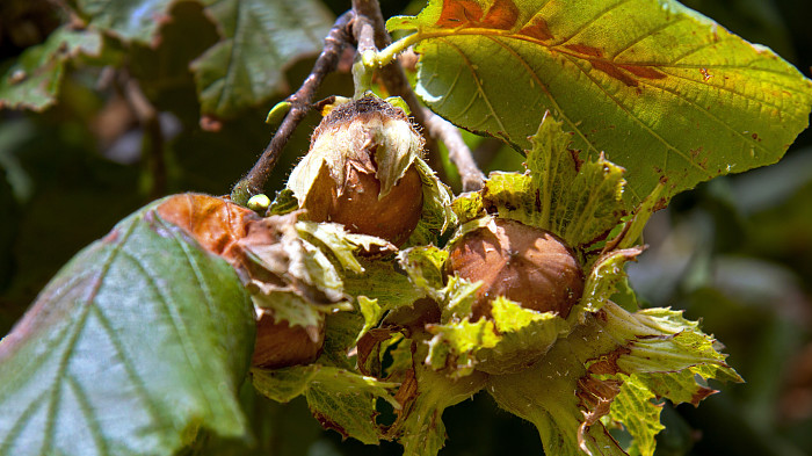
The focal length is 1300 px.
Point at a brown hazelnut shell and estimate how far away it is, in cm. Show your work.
Pixel: (517, 267)
Edges: (450, 250), (582, 284)
Size in the image = √((582 - 450)² + (284 - 250)²) = 136 px
Actual size ≈ 1.9 cm
Distance = focal length · actual size / size in the image = 1300 · 1.9 / 136 = 18.2 cm
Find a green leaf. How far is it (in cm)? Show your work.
Pixel: (603, 67)
Edges: (391, 19), (802, 127)
Size in the image = √((802 - 391)² + (127 - 19)²) = 425 px
Actual size ≈ 6.5 cm
Distance = focal length · actual size / size in the image = 1300 · 6.5 / 425 = 19.9 cm
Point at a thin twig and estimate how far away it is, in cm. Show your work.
Pixel: (295, 110)
Edges: (239, 203), (353, 13)
Size in the image = √((353 - 239)² + (203 - 13)²) = 222 px
Actual size ≈ 3.3 cm
Distance = focal length · actual size / size in the image = 1300 · 3.3 / 222 = 19.3 cm
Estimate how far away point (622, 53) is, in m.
0.196
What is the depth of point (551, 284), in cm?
18.2
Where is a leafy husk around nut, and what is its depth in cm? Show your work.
Pixel: (363, 171)
Edges: (350, 101), (376, 236)
Size in the image = √((376 - 350)² + (236 - 101)²) = 137 px
Actual size ≈ 1.9 cm
Distance = focal length · actual size / size in the image = 1300 · 1.9 / 137 = 18.0 cm
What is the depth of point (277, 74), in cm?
25.2
